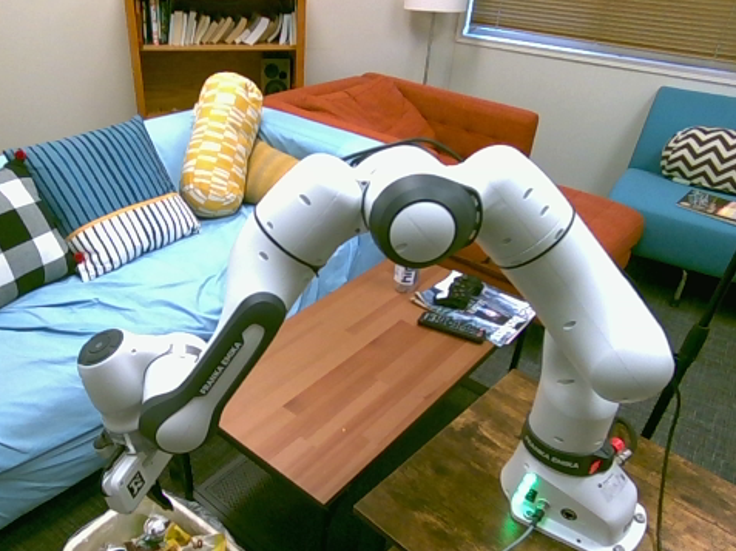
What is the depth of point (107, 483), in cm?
86.4
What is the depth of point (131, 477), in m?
0.894
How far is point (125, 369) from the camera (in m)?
0.812
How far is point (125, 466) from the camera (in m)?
0.878
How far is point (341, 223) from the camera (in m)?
0.727
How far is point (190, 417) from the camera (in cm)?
75.8
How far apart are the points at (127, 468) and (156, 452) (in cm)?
6.6
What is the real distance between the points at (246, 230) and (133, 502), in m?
0.442
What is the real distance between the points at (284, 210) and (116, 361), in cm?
29.7
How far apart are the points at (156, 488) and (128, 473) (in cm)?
9.4
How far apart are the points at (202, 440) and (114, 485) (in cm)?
17.6
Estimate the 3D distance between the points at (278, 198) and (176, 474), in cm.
51.7
